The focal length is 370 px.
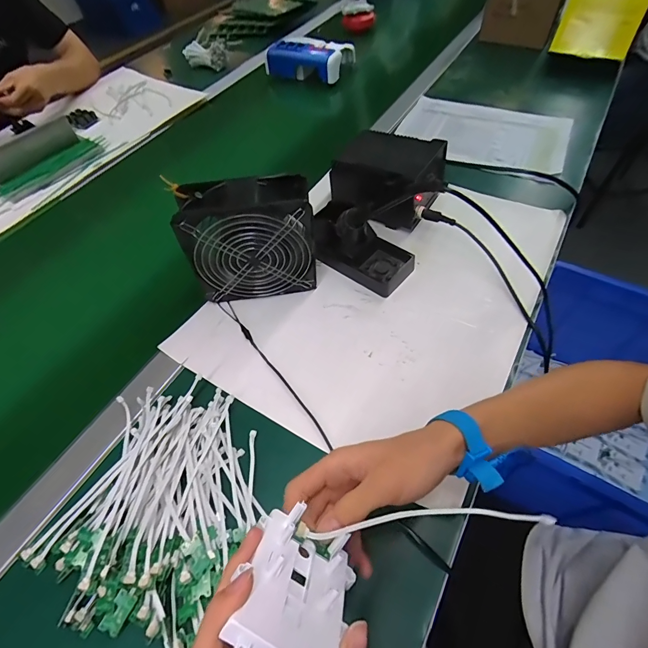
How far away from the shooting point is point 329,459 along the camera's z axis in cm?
28.9

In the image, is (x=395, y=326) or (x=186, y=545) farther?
(x=395, y=326)

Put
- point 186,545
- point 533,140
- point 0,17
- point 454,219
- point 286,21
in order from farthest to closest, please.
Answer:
point 286,21 → point 0,17 → point 533,140 → point 454,219 → point 186,545

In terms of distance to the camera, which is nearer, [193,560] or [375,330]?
[193,560]

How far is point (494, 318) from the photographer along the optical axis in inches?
18.24

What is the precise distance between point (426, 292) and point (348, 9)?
2.817 feet

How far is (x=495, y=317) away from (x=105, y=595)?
1.609ft

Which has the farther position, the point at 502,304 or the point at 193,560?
the point at 502,304

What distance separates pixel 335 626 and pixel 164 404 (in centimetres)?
28.7

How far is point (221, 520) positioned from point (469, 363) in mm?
310

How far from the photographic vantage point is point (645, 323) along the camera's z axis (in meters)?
0.669

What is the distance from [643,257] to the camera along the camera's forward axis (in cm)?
123.1

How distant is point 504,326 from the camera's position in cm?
45.5

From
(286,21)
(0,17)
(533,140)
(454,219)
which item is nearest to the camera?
(454,219)

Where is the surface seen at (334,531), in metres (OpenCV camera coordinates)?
(0.007, 0.135, 0.237)

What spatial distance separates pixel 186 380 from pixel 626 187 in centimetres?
133.7

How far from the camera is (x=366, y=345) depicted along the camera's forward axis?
0.453m

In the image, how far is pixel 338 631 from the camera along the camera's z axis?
0.197 meters

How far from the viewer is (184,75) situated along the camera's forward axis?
1.046 metres

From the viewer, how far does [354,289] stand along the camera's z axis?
1.662 feet

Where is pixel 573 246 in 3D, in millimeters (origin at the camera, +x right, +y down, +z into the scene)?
(856, -267, 1259)

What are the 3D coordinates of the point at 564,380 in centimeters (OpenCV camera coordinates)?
(21.9, 5.2, 33.4)

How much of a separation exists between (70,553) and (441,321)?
0.451m
